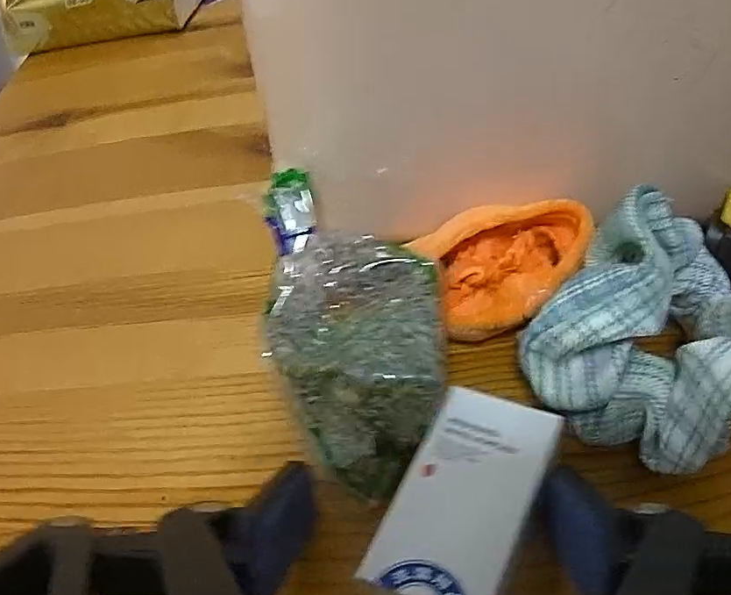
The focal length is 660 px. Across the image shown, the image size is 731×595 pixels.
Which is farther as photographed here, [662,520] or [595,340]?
[595,340]

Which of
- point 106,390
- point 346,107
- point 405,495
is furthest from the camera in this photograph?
point 106,390

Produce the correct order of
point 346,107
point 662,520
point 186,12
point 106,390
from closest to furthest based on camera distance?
point 662,520 < point 346,107 < point 106,390 < point 186,12

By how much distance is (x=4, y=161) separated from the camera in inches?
11.64

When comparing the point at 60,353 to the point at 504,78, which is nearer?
the point at 504,78

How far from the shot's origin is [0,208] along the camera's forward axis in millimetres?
267

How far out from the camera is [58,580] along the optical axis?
0.252 ft

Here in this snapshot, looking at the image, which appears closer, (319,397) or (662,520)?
(662,520)

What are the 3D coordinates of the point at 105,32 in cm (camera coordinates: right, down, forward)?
(-17.2, -17.2, 37.8)

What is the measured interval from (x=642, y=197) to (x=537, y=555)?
0.319 feet

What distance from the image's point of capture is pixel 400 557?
0.454 ft

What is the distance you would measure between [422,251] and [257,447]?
0.074 m

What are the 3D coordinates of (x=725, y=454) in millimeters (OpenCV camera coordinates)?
(102, 45, 163)

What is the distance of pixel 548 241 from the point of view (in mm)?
203

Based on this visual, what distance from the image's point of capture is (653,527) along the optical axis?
89mm

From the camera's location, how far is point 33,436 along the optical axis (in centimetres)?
18.3

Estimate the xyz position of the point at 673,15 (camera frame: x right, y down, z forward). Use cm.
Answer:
(7.9, -7.5, 14.7)

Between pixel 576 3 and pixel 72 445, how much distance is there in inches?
7.33

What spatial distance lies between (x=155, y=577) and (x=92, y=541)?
11 mm

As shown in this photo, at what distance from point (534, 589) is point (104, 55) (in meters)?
0.379

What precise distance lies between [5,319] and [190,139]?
0.393ft

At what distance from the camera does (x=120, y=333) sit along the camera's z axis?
8.27 inches

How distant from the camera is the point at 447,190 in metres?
0.195
